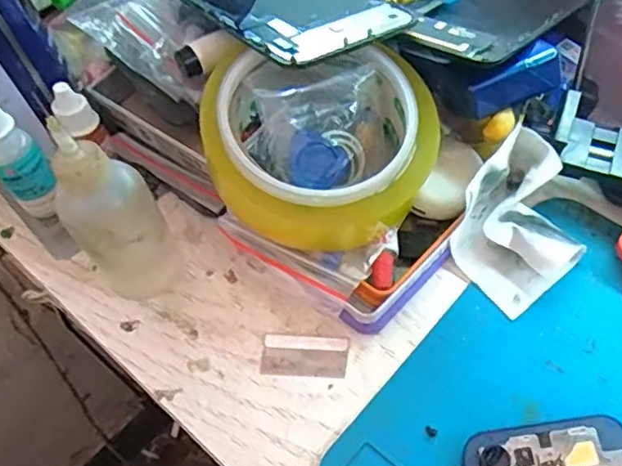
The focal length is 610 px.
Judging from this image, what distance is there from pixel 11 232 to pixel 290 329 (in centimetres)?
15.5

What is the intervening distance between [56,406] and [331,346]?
0.711 metres

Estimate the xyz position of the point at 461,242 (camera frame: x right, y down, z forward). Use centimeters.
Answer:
(7.4, 0.5, 29.5)

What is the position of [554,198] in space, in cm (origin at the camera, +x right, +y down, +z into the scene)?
(13.0, -1.9, 31.3)

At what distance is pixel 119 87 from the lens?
0.342 m

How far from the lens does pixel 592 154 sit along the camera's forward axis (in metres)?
0.280

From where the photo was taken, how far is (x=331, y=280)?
27.2 cm

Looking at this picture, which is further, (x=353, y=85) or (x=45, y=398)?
(x=45, y=398)

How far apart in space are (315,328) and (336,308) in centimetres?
2.9

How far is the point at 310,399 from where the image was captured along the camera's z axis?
10.56 inches

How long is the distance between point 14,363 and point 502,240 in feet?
2.177

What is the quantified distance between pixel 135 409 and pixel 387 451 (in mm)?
837

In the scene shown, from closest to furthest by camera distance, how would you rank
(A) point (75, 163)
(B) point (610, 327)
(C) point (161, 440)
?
1. (A) point (75, 163)
2. (B) point (610, 327)
3. (C) point (161, 440)

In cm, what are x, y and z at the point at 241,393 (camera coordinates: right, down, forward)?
(-2.9, 7.0, 27.4)

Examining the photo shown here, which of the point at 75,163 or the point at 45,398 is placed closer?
the point at 75,163

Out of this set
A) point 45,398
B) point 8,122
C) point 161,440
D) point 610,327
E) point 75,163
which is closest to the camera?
point 75,163

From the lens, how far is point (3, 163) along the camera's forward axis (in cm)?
30.8

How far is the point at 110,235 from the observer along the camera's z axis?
0.261 metres

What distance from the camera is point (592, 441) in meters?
0.235

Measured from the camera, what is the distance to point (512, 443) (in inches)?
9.34

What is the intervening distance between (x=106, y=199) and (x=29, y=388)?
2.136 feet

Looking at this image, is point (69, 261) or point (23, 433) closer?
point (69, 261)

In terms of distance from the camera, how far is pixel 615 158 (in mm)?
278
